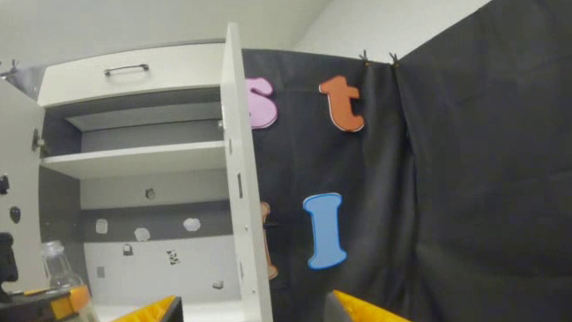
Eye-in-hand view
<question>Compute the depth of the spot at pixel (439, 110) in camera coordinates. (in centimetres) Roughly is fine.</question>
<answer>106 cm.</answer>
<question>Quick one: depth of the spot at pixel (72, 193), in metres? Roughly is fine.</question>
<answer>0.64 m, roughly.</answer>
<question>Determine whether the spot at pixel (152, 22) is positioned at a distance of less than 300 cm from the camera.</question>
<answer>yes</answer>
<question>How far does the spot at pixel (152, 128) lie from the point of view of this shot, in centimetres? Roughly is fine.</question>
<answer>The depth is 82 cm.</answer>
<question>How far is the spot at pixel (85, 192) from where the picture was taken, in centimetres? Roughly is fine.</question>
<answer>Close to 70 cm.</answer>
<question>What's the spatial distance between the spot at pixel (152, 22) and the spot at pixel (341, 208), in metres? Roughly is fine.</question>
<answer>Just about 2.31 m.</answer>
